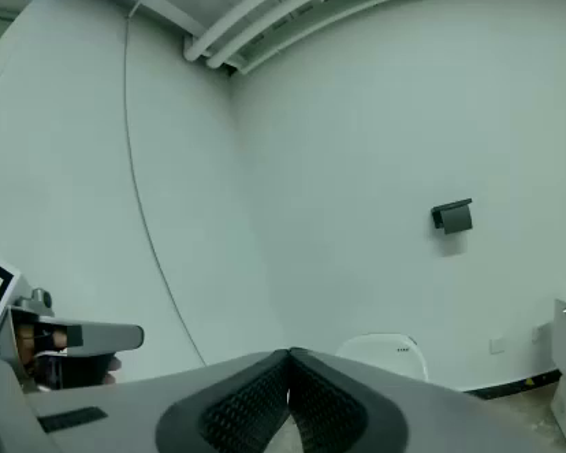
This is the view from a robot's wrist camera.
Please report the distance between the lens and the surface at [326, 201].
The distance between the camera and the surface at [326, 201] comes out to 1171 mm.
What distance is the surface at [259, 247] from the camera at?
The surface at [259, 247] appears at a camera distance of 1397 mm.
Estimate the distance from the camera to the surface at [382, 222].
In camera coordinates, the surface at [382, 222] has a depth of 1002 mm.
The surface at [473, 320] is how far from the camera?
From the viewpoint of this photo, the surface at [473, 320] is 723 mm away.
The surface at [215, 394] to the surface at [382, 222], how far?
A straight line from the surface at [215, 394] to the surface at [382, 222] would be 1088 mm long.
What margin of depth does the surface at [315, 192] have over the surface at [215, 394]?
In this image, the surface at [315, 192] is behind the surface at [215, 394] by roughly 1151 mm.
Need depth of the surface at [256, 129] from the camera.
The camera depth at the surface at [256, 129] is 1468 mm.
